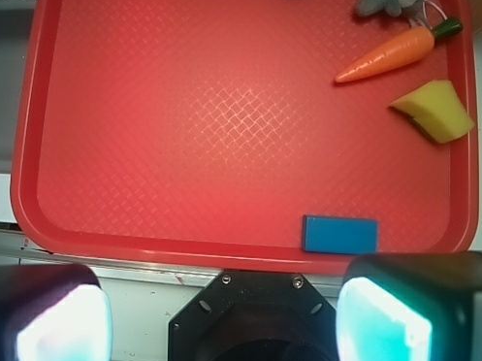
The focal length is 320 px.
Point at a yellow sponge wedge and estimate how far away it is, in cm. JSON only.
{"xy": [436, 112], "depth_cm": 24.9}
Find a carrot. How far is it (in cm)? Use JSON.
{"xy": [391, 53], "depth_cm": 26.6}
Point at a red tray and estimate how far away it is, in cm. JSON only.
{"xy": [27, 126], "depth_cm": 27.4}
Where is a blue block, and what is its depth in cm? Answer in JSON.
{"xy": [340, 234], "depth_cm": 25.8}
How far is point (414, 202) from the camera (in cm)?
26.9
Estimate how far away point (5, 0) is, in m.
0.30
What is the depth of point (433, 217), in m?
0.27
